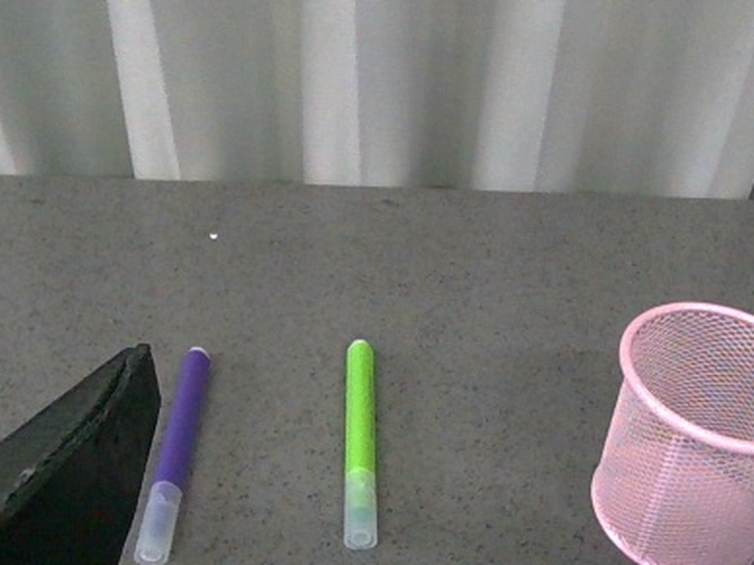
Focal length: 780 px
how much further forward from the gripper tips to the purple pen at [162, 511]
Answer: about 17.1 centimetres
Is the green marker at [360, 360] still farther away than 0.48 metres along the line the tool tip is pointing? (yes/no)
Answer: no
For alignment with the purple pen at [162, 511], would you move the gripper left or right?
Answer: left
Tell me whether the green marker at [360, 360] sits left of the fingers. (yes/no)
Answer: yes
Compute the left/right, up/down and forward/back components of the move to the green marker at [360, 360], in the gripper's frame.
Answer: left 2.8 centimetres, down 23.4 centimetres, forward 27.9 centimetres
